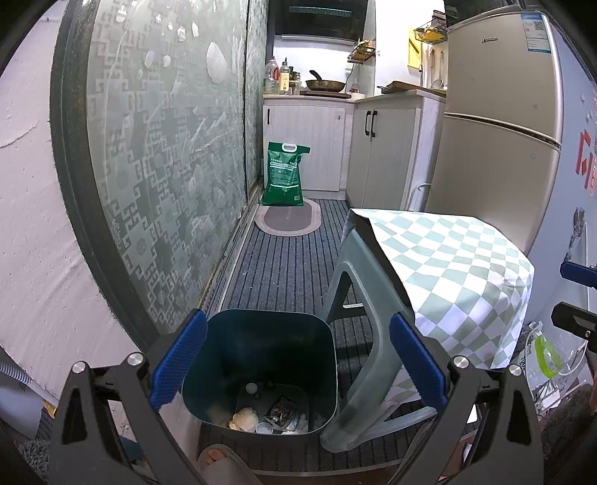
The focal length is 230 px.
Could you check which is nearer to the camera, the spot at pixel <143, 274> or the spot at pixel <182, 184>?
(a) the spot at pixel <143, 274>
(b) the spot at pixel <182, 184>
(a)
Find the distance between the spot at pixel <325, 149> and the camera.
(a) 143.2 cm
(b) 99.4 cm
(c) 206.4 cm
(a)
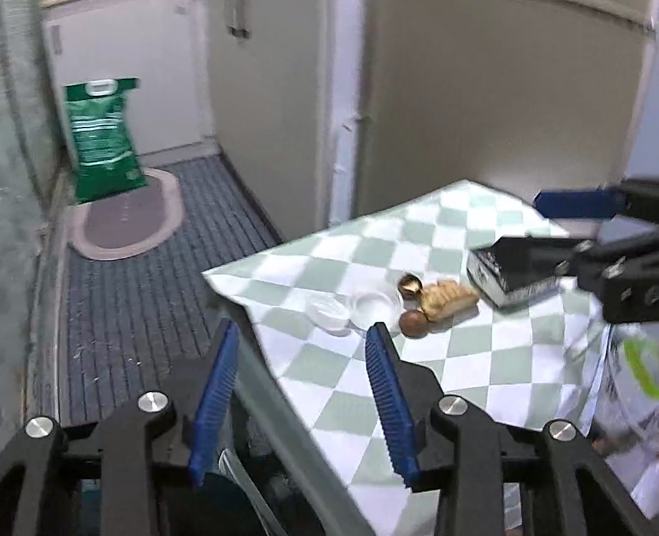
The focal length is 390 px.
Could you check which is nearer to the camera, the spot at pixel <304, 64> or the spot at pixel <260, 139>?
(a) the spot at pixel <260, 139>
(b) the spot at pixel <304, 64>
(b)
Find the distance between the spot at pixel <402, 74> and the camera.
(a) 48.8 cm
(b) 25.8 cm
(a)
